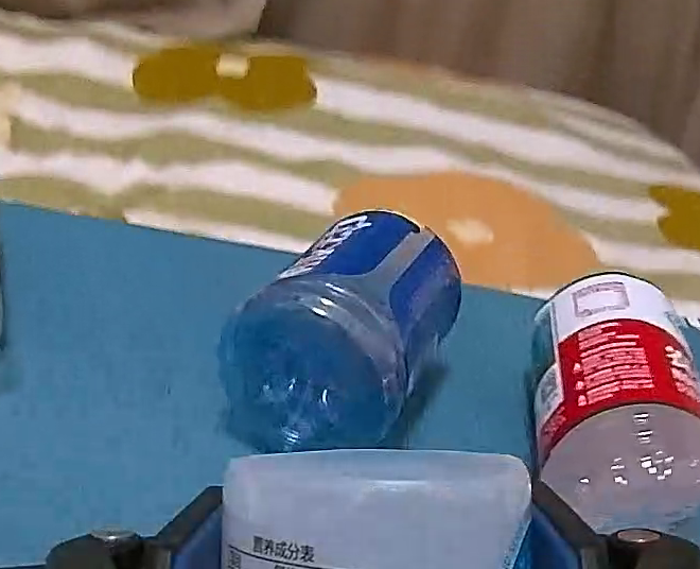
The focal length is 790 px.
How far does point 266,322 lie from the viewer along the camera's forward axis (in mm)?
259

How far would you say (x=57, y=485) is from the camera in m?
0.244

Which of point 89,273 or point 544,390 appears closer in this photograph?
point 544,390

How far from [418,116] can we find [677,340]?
0.819m

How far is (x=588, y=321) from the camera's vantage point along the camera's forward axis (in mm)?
286

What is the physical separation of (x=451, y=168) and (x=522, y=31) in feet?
1.821

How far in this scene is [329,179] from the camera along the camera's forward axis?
88.6 cm

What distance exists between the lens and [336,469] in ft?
0.386

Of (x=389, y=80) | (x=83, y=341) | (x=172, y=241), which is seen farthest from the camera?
(x=389, y=80)

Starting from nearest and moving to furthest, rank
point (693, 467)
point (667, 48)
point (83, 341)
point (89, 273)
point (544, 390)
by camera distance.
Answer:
point (693, 467) < point (544, 390) < point (83, 341) < point (89, 273) < point (667, 48)

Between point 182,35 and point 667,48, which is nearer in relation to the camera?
point 182,35

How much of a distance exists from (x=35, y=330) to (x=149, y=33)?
1.017 metres

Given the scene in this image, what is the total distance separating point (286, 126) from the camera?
0.980 metres

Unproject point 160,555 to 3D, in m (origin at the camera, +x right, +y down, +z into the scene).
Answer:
(-0.027, 0.038, 0.105)

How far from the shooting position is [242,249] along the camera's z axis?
0.397 m

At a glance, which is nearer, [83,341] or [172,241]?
[83,341]

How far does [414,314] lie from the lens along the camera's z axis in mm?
273

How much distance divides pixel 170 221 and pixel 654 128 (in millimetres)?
998

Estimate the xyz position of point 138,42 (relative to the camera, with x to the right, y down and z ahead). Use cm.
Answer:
(-32.2, -36.8, 113.7)

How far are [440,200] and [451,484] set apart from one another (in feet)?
2.577

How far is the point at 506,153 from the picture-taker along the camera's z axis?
1.021 m

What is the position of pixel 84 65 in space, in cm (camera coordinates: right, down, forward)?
(-38.3, -31.7, 106.7)
